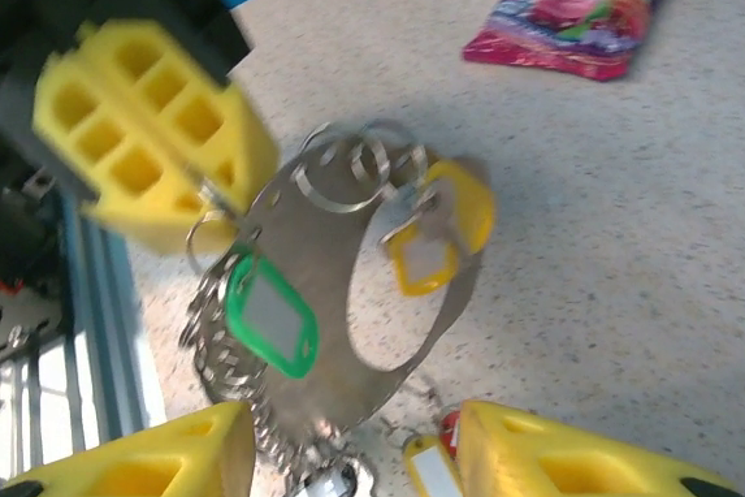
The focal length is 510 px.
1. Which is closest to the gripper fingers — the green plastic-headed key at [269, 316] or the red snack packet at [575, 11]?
the green plastic-headed key
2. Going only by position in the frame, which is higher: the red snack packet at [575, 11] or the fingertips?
the red snack packet at [575, 11]
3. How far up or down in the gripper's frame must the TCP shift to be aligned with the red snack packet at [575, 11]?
2.2 inches up
